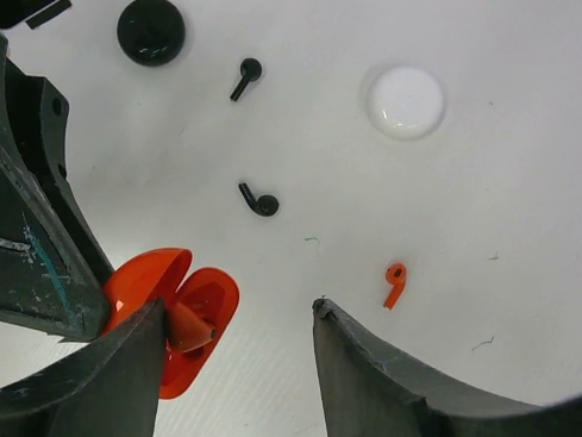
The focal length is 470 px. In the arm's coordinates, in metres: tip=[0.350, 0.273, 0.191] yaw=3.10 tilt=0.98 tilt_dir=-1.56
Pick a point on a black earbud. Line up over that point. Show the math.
Black earbud: pixel (264, 206)
Where the gripper would land: (242, 306)
Error right in the image ~ 0.003 m
Error up in the image ~ 0.066 m
Image right, in the arm's axes = (cos(yaw), sin(yaw)) = (cos(3.10), sin(3.10)) = (-0.999, 0.042)
Image up, in the arm's axes = (-sin(yaw), cos(yaw)) = (-0.042, -0.999)
Move = error right * image right + error up * image up = 0.003 * (-0.999, 0.042) + 0.066 * (-0.042, -0.999) = (-0.006, -0.066) m
Target = tip + move = (0.350, 0.273) + (-0.006, -0.066) = (0.344, 0.207) m
Length of the move = sqrt((-0.006)**2 + (-0.066)**2) = 0.066 m
Lined up already (within 0.02 m)? 0.066 >= 0.02, so no
